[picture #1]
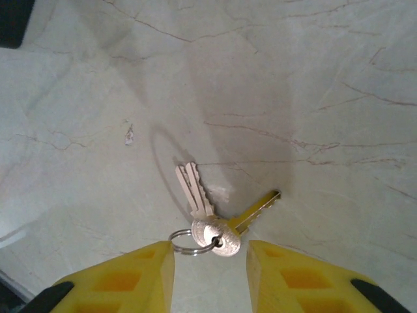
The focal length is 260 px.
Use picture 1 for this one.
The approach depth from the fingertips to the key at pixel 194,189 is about 1.1 inches.
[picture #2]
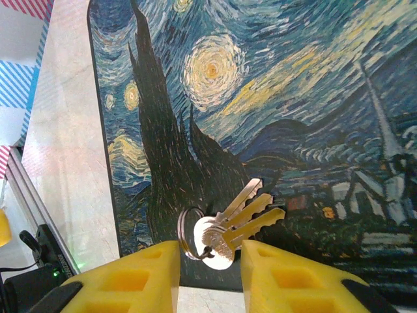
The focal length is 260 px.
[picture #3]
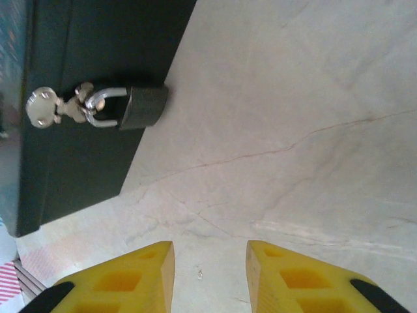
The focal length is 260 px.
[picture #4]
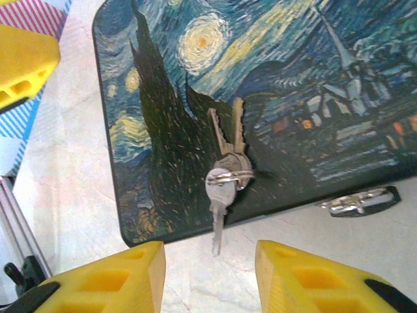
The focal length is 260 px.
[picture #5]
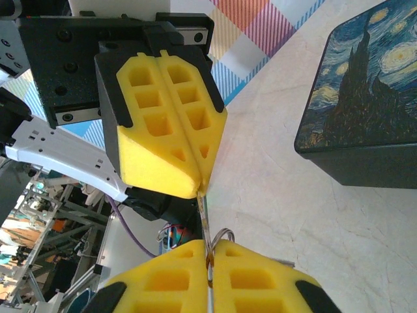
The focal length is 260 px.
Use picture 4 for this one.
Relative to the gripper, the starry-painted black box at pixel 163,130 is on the left.
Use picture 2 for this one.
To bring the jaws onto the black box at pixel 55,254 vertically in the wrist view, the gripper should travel 9.0 inches down.
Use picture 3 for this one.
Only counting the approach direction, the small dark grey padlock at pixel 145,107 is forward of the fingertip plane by 3.7 inches.
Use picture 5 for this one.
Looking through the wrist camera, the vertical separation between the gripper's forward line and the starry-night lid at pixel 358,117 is 0.2 inches up.
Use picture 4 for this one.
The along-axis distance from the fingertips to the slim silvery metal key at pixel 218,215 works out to 0.9 inches.
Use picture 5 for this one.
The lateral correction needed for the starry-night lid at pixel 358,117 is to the right.
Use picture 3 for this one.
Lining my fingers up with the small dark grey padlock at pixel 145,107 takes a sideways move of 1.6 inches to the left.
